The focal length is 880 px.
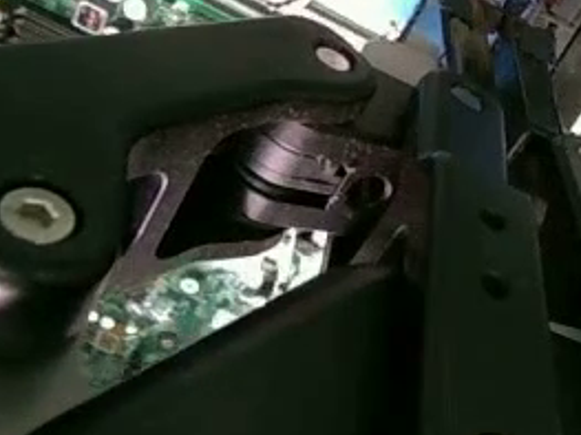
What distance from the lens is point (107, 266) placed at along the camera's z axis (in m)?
0.07

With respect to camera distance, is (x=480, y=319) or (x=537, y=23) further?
(x=537, y=23)

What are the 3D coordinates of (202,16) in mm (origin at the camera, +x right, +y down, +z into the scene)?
(-33, -77, 335)

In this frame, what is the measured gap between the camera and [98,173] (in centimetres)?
8.0

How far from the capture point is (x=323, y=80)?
4.20 inches

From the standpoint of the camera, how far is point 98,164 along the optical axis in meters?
0.08

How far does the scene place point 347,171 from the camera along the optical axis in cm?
11.2

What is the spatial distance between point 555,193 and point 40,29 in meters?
0.27

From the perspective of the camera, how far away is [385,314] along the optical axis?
0.284 feet

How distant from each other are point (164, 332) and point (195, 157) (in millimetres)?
334

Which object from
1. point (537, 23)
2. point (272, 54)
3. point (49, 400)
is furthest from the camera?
point (537, 23)

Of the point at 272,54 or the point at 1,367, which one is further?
the point at 272,54

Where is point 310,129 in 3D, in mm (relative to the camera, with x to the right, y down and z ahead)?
(3, -11, 107)

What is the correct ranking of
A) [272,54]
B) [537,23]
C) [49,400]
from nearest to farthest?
[49,400]
[272,54]
[537,23]

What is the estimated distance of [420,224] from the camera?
0.298ft

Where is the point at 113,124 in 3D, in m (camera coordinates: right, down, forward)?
(-0.017, -0.009, 0.086)

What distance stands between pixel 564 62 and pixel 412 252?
10.2 centimetres

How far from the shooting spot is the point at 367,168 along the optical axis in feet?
0.37

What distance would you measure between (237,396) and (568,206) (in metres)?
0.06

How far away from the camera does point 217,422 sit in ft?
0.23

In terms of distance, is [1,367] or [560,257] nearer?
[1,367]

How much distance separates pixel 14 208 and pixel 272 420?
0.088ft

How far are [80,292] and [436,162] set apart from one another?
0.143ft
